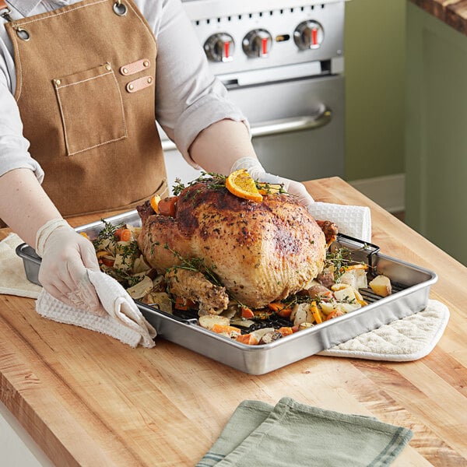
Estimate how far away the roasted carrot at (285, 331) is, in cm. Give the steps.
Opposite edges: (277, 331), (293, 331)
True size ≈ 2.5 cm
Size in the image = 293 - 277 = 16 px
Focal length ≈ 1670 px
Distance = focal length × true size / size in the image = 1670 × 2.5 / 16 = 260.9 cm
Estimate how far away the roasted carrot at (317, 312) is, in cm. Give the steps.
Opposite edges: (312, 301), (319, 323)
True size ≈ 3.6 cm
Size in the image = √((319 - 312)² + (323 - 301)²) = 23 px
Distance = focal length × true size / size in the image = 1670 × 3.6 / 23 = 261.4 cm
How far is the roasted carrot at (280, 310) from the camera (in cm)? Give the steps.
Opposite edges: (269, 304), (291, 314)
True size ≈ 3.8 cm
Size in the image = √((291 - 269)² + (314 - 304)²) = 24 px
Distance = focal length × true size / size in the image = 1670 × 3.8 / 24 = 264.4 cm
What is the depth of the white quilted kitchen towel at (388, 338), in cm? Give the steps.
Opposite edges: (327, 356), (440, 302)
True size ≈ 19.0 cm
Size in the image = √((440 - 327)² + (356 - 302)²) = 125 px
Distance = focal length × true size / size in the image = 1670 × 19.0 / 125 = 253.8 cm
